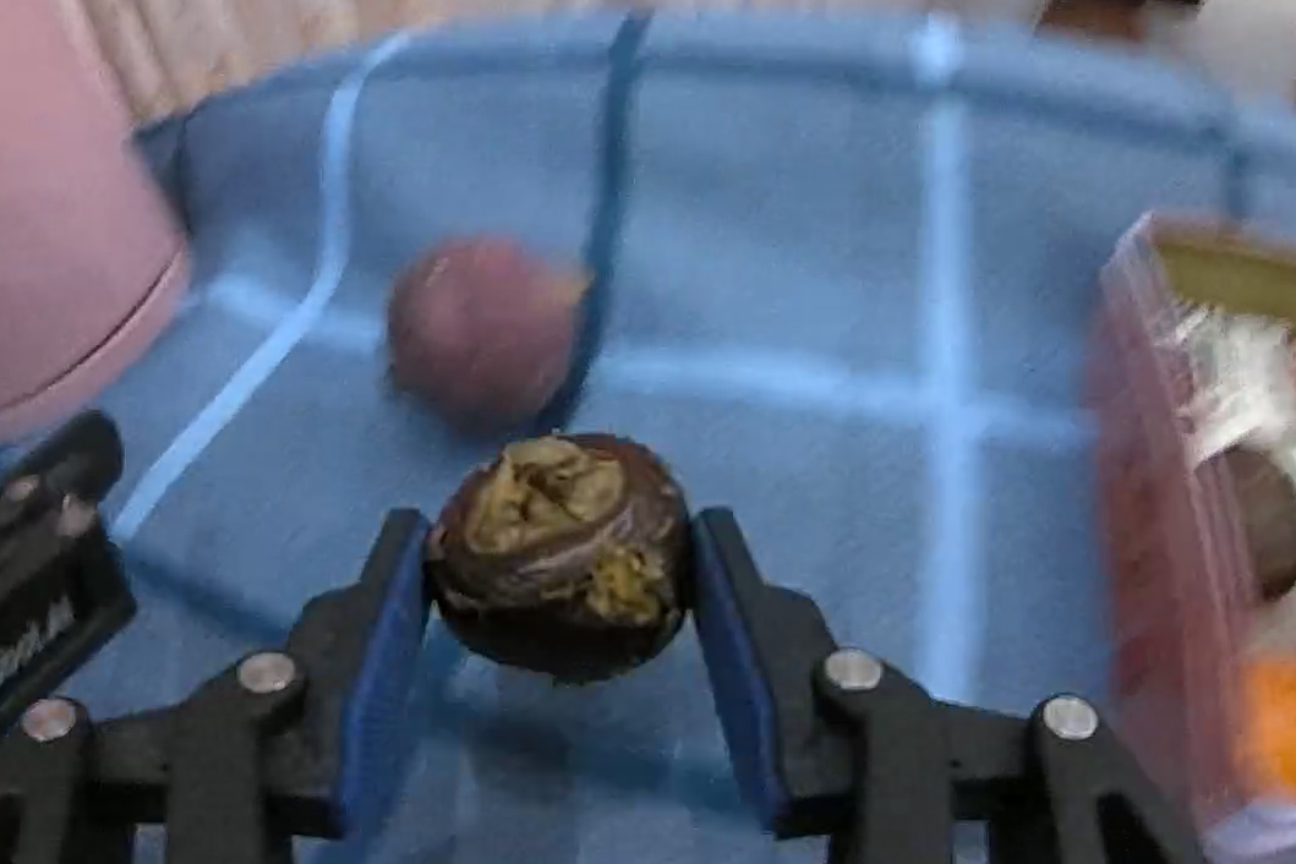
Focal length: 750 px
Input: How wide do my fingers need to spread to hold the dark wrinkled fruit at 559,554, in cm? Answer in JSON.
Output: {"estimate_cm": 3.8}
Input: Depth to the dark wrinkled fruit at 559,554, please. I need it in cm. Answer in JSON.
Output: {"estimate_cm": 10.1}
